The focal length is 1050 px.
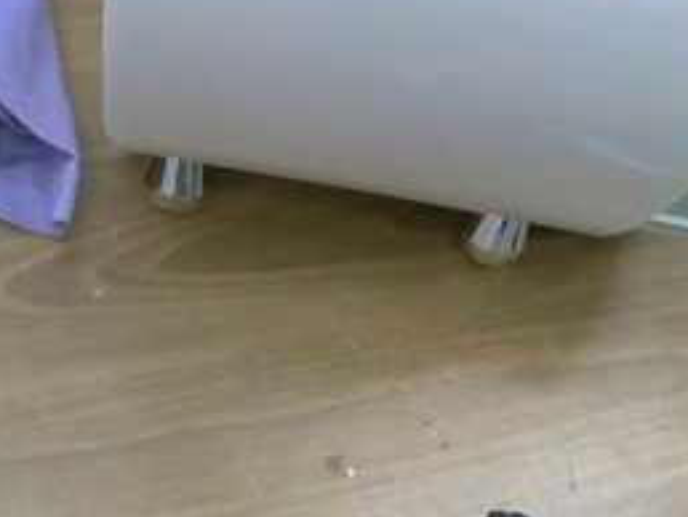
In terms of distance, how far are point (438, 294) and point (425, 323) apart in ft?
0.046

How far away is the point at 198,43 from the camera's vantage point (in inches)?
10.51

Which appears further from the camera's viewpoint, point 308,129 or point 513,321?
point 513,321

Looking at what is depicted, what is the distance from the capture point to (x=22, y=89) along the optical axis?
1.202 feet

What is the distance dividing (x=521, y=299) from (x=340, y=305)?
0.074 meters

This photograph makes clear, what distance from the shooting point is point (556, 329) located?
0.422 metres

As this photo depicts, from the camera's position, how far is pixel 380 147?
0.999ft

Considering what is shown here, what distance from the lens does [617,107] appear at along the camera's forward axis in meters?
0.278

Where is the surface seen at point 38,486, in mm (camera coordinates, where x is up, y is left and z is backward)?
(-78, 105, -346)

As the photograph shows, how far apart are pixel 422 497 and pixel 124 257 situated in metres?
0.142

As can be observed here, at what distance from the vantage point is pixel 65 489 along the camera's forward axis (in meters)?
0.348

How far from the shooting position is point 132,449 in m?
0.360

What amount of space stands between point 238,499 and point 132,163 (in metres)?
0.137

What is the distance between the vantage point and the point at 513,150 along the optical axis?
0.299 meters

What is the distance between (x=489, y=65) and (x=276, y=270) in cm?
15.7

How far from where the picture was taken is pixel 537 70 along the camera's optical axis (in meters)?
0.269

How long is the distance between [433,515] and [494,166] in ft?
0.451

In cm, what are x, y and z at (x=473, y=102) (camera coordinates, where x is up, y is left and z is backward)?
(3.9, -3.3, -28.1)

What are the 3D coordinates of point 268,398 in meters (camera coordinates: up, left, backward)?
(-0.052, 0.028, -0.381)
